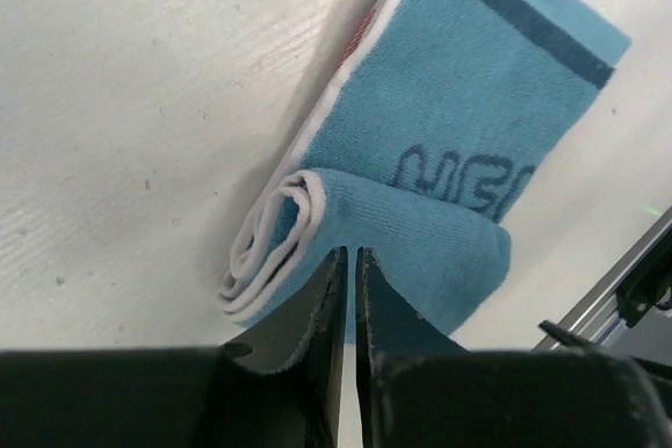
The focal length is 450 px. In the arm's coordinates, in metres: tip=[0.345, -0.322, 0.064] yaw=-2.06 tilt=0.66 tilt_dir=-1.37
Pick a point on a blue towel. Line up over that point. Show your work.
Blue towel: pixel (476, 62)
Where the gripper would land: (333, 228)
Error right in the picture ≈ 0.079 m
Error up in the picture ≈ 0.048 m
Picture right, in the arm's axes = (cos(yaw), sin(yaw)) = (cos(-2.06), sin(-2.06)) = (-0.470, -0.883)
Picture up, in the arm's axes = (-sin(yaw), cos(yaw)) = (0.883, -0.470)
Move = error right × picture right + error up × picture up = 0.079 × (-0.470, -0.883) + 0.048 × (0.883, -0.470) = (0.005, -0.092) m
Goal = tip + move = (0.345, -0.322) + (0.005, -0.092) = (0.350, -0.414) m
Distance to move = √(0.005² + (-0.092)²) = 0.092 m
Lined up before the move (within 0.02 m)? 0.092 ≥ 0.02, so no
